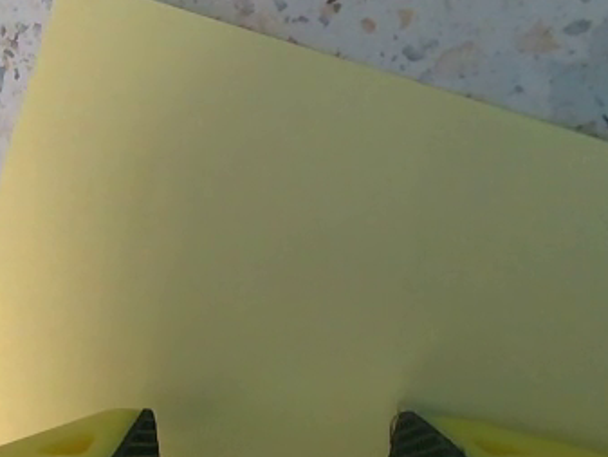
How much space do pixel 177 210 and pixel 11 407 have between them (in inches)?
1.79

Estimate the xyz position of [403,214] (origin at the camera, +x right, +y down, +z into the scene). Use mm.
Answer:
(12, -2, 87)

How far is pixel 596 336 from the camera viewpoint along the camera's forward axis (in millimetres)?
81

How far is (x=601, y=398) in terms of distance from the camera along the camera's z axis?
81 millimetres

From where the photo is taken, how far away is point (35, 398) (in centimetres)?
11.2

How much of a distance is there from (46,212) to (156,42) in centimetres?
3.1

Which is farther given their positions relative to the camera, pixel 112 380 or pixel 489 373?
pixel 112 380

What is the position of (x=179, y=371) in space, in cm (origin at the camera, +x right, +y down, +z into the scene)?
(-1.8, 2.0, 10.1)

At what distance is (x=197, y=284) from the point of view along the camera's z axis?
9.9 centimetres

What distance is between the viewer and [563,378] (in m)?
0.08

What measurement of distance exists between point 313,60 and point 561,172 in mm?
34

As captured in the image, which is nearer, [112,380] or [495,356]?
[495,356]

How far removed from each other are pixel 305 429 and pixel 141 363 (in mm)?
26

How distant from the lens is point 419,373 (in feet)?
0.29

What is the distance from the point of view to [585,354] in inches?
3.20

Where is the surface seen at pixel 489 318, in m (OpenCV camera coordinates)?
(0.022, 0.011, 0.085)

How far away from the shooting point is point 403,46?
87mm

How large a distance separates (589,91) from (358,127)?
0.088ft

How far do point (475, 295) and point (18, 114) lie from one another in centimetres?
8.0

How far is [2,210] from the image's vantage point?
0.11m
